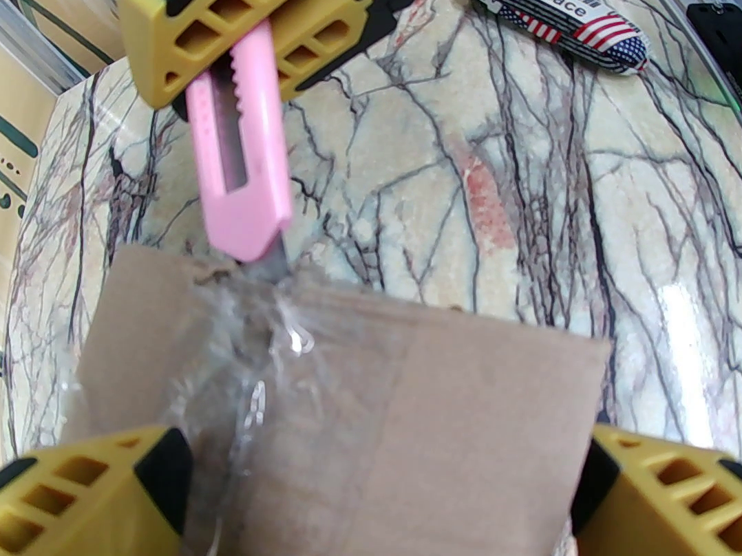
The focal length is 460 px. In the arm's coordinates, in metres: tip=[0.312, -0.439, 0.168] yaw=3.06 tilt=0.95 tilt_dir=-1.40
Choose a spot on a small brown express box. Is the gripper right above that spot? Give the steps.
Small brown express box: at (420, 443)
Where the gripper would land: (354, 442)
Gap right in the image ≈ 0.017 m
Gap up in the image ≈ 0.000 m
Image right, in the arm's axes = (cos(yaw), sin(yaw)) = (cos(3.06), sin(3.06)) = (-0.997, 0.082)
Image up, in the arm's axes = (-sin(yaw), cos(yaw)) = (-0.082, -0.997)
Move = gap right * image right + gap up * image up = 0.017 * (-0.997, 0.082) + 0.000 * (-0.082, -0.997) = (-0.017, 0.001) m
New position = tip + move = (0.312, -0.439) + (-0.017, 0.001) = (0.295, -0.438) m
Length of the move = sqrt((-0.017)^2 + 0.001^2) = 0.017 m
Lined up (within 0.02 m)? 0.017 < 0.02, so yes
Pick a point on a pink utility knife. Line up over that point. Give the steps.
Pink utility knife: at (240, 166)
Where the gripper would land: (354, 442)
Gap right in the image ≈ -0.023 m
Gap up in the image ≈ 0.064 m
Image right, in the arm's axes = (cos(yaw), sin(yaw)) = (cos(3.06), sin(3.06)) = (-0.997, 0.082)
Image up, in the arm's axes = (-sin(yaw), cos(yaw)) = (-0.082, -0.997)
Move = gap right * image right + gap up * image up = -0.023 * (-0.997, 0.082) + 0.064 * (-0.082, -0.997) = (0.018, -0.066) m
New position = tip + move = (0.312, -0.439) + (0.018, -0.066) = (0.330, -0.505) m
Length of the move = sqrt(0.018^2 + (-0.066)^2) = 0.068 m
Lined up before the move (within 0.02 m)? 0.068 >= 0.02, so no
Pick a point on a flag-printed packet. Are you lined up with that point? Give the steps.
Flag-printed packet: at (564, 17)
Where the gripper would land: (354, 442)
Gap right in the image ≈ 0.112 m
Gap up in the image ≈ 0.255 m
Image right, in the arm's axes = (cos(yaw), sin(yaw)) = (cos(3.06), sin(3.06)) = (-0.997, 0.082)
Image up, in the arm's axes = (-sin(yaw), cos(yaw)) = (-0.082, -0.997)
Move = gap right * image right + gap up * image up = 0.112 * (-0.997, 0.082) + 0.255 * (-0.082, -0.997) = (-0.133, -0.245) m
New position = tip + move = (0.312, -0.439) + (-0.133, -0.245) = (0.179, -0.684) m
Length of the move = sqrt((-0.133)^2 + (-0.245)^2) = 0.279 m
Lined up (within 0.02 m)? 0.279 >= 0.02, so no
